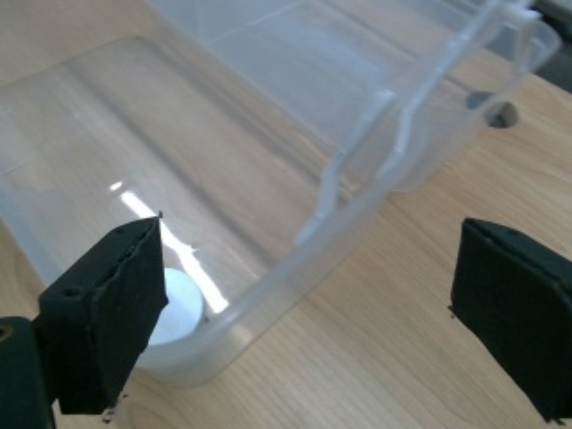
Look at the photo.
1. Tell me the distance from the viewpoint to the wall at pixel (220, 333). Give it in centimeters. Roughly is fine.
14 centimeters
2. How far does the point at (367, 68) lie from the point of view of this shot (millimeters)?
385 millimeters
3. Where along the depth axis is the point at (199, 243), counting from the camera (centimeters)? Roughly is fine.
26 centimeters
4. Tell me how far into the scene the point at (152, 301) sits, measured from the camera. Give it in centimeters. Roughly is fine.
9 centimeters
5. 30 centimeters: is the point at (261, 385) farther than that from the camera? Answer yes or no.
No
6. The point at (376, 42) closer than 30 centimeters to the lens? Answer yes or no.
No
